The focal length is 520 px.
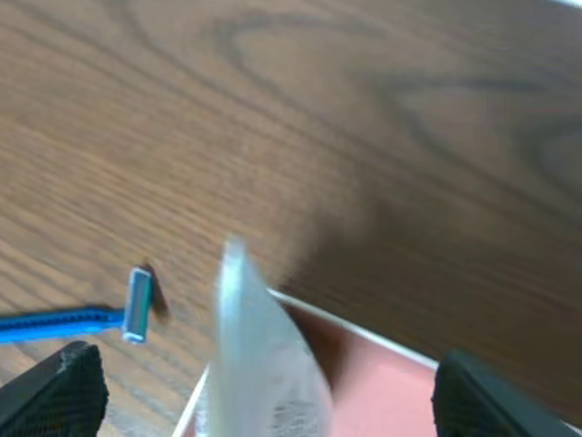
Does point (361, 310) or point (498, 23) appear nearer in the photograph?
point (361, 310)

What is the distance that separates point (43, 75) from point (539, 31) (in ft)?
1.058

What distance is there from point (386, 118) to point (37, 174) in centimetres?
21.8

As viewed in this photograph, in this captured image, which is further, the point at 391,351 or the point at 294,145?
the point at 294,145

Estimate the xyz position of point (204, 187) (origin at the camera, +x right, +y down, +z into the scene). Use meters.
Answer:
(-0.052, -0.019, 0.307)

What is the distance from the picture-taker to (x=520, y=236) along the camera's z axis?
11.74 inches

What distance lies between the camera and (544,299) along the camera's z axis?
0.289 meters

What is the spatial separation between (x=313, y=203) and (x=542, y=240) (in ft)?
0.426

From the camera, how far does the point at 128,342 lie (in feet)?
0.932

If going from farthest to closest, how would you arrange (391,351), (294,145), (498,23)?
(498,23) > (294,145) > (391,351)

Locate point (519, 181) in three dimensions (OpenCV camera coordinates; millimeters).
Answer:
(132, -22, 307)

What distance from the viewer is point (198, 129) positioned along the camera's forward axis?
1.040ft

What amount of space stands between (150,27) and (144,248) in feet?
0.493

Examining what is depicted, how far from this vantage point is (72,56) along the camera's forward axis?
0.331 m

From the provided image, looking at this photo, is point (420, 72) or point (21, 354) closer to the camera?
point (21, 354)

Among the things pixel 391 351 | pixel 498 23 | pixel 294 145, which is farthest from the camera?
pixel 498 23

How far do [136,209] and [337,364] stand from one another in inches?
5.70

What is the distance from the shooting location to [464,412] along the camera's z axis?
84 mm

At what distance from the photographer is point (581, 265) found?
294mm

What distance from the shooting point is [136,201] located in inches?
12.01

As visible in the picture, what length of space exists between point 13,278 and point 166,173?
10.8 centimetres

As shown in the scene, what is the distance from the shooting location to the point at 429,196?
0.305 metres

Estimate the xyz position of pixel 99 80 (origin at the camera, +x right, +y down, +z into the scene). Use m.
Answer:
(-0.125, -0.090, 0.326)
